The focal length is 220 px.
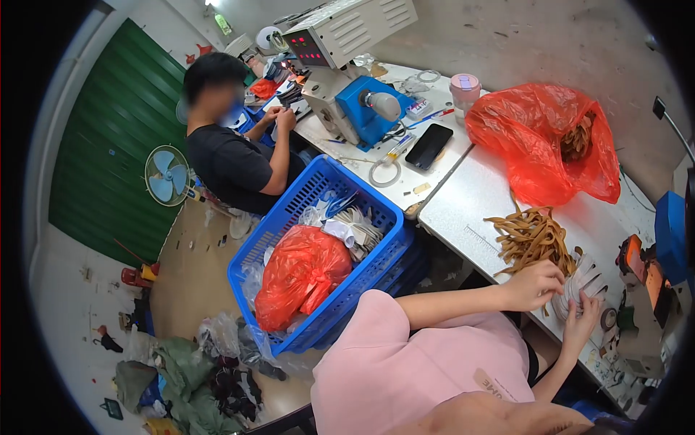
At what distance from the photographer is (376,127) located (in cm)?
65.6

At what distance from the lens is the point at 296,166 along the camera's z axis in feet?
3.07

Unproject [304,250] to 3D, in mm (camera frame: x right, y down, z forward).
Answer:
(-173, 96, 636)

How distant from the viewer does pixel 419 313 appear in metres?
0.36

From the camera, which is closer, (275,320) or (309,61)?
(309,61)

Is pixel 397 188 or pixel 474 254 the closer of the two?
pixel 474 254

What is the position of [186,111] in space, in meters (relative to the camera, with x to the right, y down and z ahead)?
(-0.617, -0.370, 0.528)

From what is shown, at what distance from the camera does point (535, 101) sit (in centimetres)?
36.6

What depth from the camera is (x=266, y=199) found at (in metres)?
0.77

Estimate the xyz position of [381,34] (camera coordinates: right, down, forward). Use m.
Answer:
(0.050, -0.483, 0.440)

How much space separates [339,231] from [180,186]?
1.49m

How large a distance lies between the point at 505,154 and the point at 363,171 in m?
0.41

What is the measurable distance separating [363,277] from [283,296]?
9.33 inches

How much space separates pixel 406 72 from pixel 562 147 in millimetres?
697

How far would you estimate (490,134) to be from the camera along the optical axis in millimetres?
430

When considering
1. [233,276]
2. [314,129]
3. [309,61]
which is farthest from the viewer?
[314,129]

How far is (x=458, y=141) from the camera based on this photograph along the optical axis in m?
0.57

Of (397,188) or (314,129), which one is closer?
(397,188)

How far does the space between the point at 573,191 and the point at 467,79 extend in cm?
38.9

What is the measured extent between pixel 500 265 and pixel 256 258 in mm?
835

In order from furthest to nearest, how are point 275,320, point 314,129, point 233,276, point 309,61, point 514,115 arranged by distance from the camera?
point 314,129 → point 233,276 → point 275,320 → point 309,61 → point 514,115

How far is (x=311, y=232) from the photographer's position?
692mm

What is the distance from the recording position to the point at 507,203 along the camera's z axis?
1.473 feet
